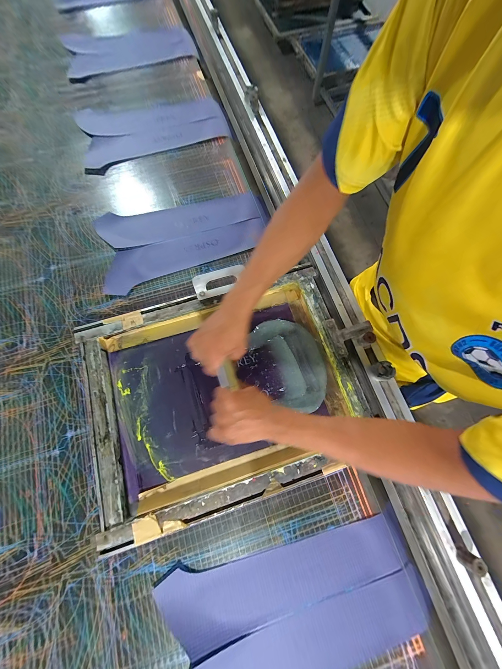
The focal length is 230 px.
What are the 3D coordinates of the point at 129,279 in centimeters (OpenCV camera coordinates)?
(-29.2, -13.3, 55.3)

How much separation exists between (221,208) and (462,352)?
0.599 meters

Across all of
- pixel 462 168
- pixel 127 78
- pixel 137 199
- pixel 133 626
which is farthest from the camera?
pixel 127 78

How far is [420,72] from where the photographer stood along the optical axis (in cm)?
18.3

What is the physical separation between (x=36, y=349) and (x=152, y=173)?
533 millimetres

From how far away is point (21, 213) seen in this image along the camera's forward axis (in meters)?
0.592

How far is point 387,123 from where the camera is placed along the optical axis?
222mm

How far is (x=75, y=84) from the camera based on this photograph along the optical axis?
702 mm

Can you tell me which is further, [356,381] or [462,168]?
[356,381]

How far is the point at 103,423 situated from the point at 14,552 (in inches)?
10.05

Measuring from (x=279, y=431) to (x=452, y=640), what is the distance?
484mm

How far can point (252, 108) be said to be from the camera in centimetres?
67.6

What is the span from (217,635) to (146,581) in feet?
0.473

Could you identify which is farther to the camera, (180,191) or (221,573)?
(180,191)

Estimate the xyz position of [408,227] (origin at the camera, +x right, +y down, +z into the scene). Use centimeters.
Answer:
(17.1, -11.6, 24.9)

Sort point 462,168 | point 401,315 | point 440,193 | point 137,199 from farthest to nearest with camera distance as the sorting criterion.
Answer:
point 137,199, point 401,315, point 440,193, point 462,168

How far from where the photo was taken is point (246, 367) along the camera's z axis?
0.502m

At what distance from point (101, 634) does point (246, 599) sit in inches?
9.58

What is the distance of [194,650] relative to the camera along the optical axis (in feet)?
1.207

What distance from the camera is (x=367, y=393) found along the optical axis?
0.477m

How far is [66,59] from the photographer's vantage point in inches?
28.49

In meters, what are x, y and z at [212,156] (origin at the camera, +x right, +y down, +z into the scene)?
(-0.113, -0.518, 0.666)

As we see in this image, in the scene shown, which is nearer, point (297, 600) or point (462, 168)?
point (462, 168)
